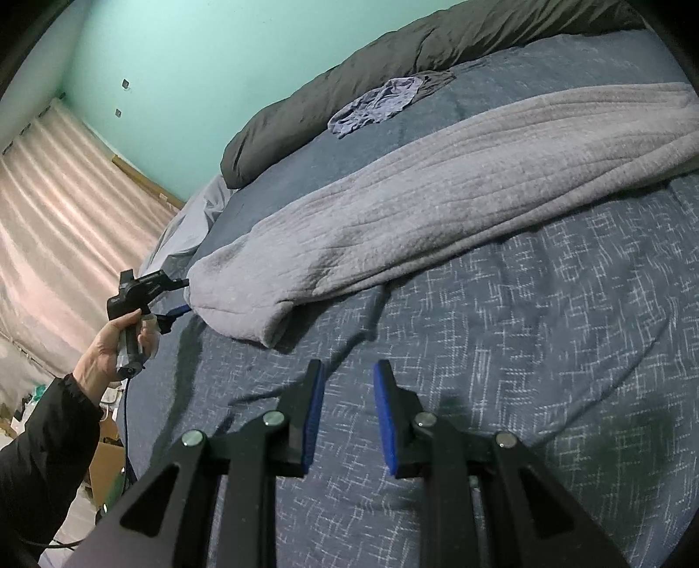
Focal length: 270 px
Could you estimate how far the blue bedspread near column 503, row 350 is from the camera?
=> approx. 0.136 m
